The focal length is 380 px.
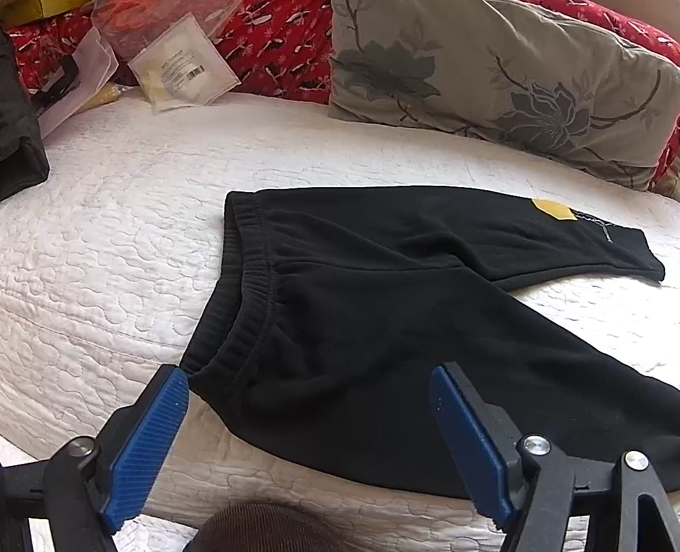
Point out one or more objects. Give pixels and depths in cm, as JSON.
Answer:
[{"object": "ribbed elastic waistband", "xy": [237, 306], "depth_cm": 27.2}]

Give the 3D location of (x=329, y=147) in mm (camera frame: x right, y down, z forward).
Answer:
(-12, -166, 476)

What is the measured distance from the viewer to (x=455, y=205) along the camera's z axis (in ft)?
1.29

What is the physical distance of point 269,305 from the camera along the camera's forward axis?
268 millimetres

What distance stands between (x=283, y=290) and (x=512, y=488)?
231 millimetres

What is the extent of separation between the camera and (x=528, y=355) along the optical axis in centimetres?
27.8

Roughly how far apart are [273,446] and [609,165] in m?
0.70

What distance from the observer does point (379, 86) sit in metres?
0.55

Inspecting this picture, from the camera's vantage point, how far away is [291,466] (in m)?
0.24

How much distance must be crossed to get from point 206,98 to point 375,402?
1.845 feet

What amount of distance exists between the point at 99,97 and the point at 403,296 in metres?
0.66

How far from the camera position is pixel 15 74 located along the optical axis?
1.262ft

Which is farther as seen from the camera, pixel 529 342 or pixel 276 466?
pixel 529 342

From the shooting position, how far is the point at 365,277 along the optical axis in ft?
0.96

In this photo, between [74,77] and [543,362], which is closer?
[543,362]

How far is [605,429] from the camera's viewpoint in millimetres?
246

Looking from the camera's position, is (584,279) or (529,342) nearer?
(529,342)

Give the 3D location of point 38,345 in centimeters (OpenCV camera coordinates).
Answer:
(-25.7, 6.2, 24.9)
